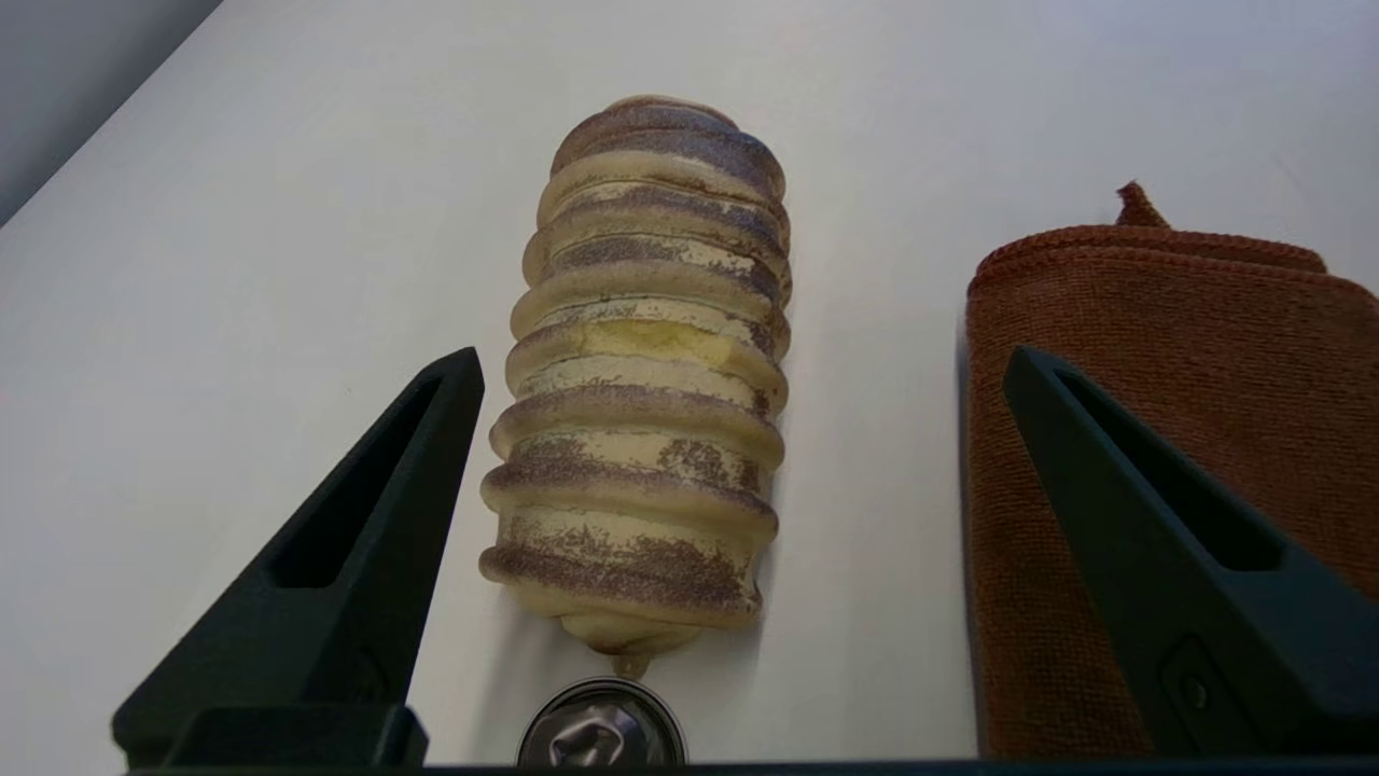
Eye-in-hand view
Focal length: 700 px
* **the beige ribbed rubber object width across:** 65 mm
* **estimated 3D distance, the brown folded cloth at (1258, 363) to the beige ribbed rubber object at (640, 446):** 134 mm
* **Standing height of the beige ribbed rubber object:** 50 mm
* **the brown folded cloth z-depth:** 149 mm
